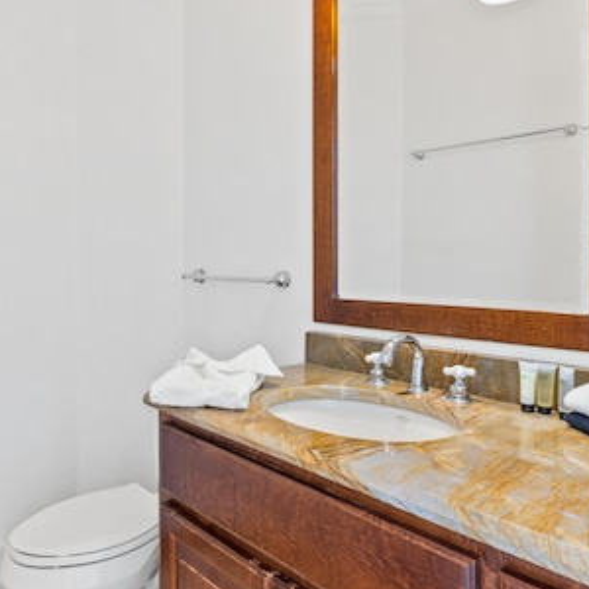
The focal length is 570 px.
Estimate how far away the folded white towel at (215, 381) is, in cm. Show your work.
Opposite edges: (151, 383), (282, 377)
Actual span ≈ 27.1 cm
Span in pixels = √((282 - 151)² + (383 - 377)²) = 131 px
Depth = focal length × actual span / span in pixels = 570 × 27.1 / 131 = 117.9 cm
